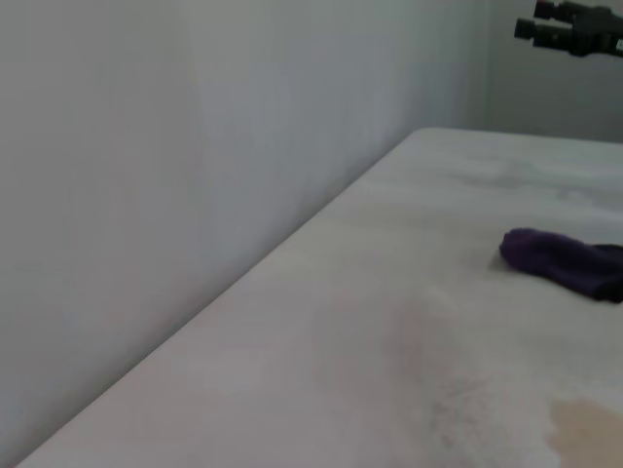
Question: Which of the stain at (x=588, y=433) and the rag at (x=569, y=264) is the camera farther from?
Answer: The rag

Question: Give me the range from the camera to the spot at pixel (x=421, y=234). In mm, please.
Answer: 689 mm

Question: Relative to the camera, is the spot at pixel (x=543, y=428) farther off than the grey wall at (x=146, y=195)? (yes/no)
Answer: No

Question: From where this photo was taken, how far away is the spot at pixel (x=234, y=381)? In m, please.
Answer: 0.503 m

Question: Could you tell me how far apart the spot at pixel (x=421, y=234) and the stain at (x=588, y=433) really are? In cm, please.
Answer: 30.9 cm

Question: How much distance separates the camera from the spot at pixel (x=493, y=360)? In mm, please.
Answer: 496 mm

